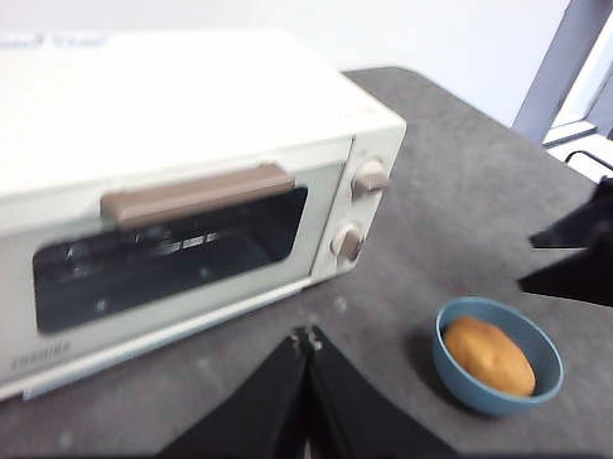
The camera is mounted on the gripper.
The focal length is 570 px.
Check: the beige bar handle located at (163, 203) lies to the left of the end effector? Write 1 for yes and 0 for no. 1
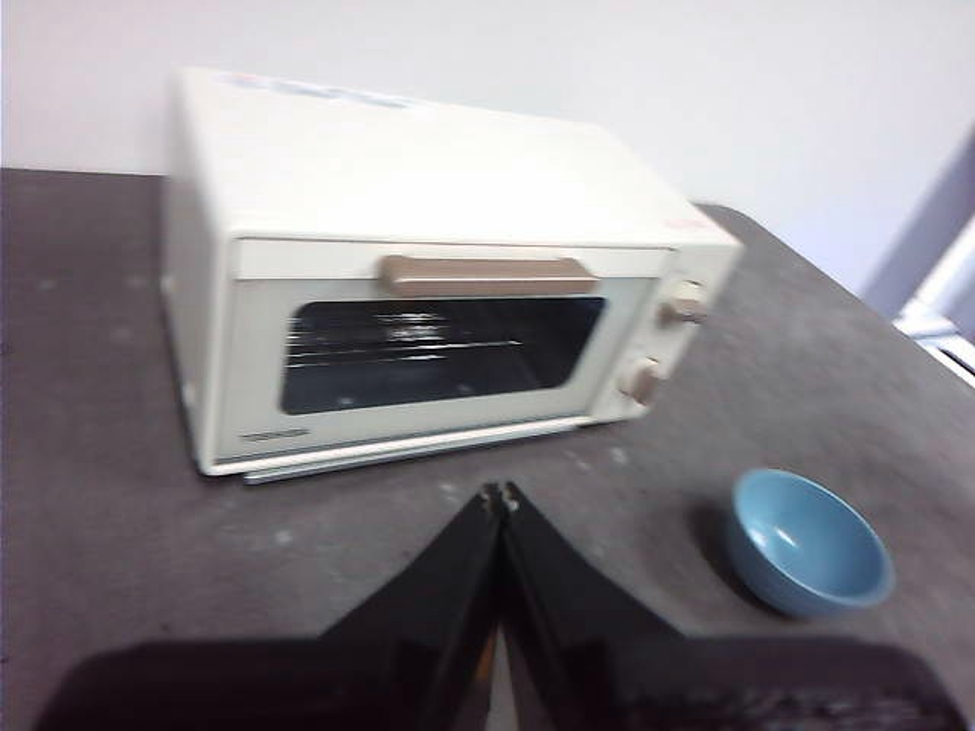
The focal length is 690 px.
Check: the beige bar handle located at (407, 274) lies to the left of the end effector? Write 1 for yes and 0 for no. 1
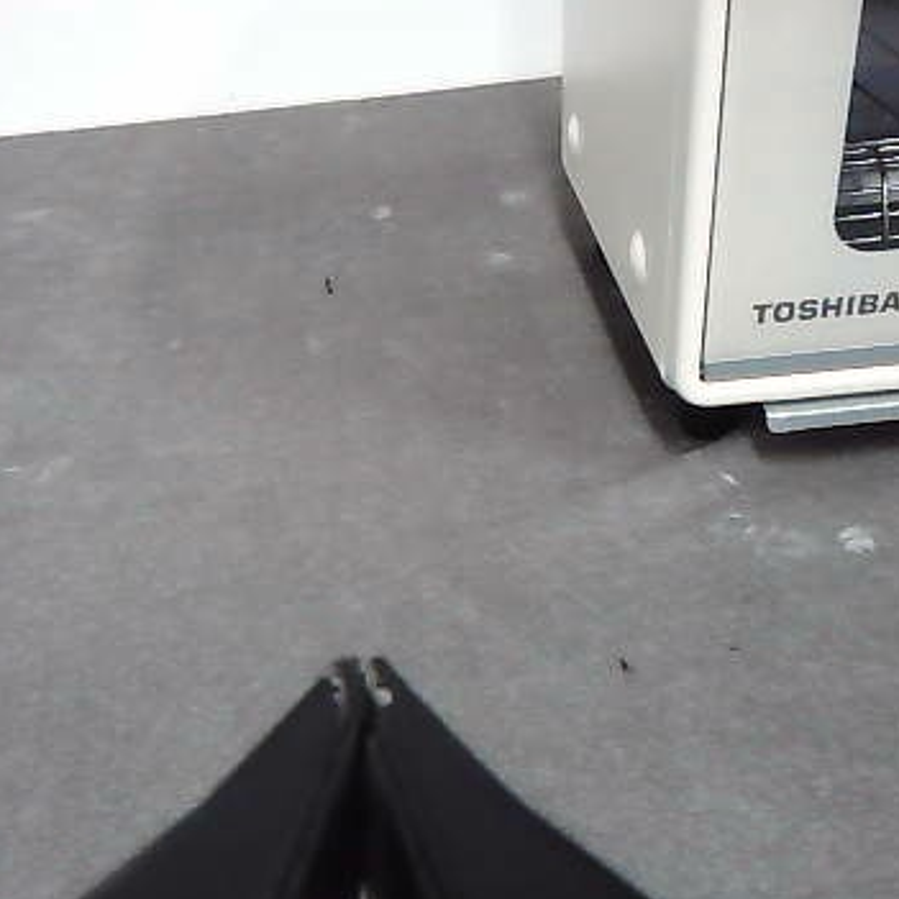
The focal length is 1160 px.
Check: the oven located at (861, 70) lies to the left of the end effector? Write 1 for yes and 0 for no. 0
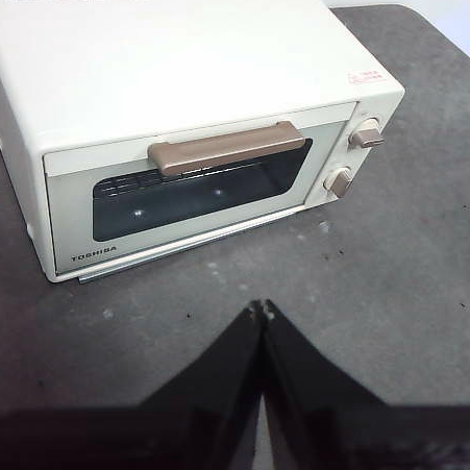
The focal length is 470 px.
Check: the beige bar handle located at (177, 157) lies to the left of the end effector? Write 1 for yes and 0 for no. 1
